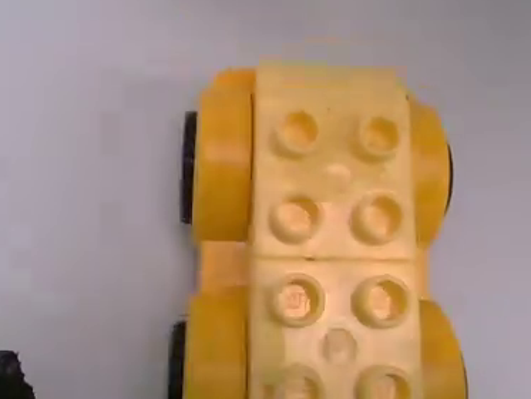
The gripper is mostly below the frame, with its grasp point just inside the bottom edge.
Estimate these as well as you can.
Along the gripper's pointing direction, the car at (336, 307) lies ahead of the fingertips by 11 millimetres.
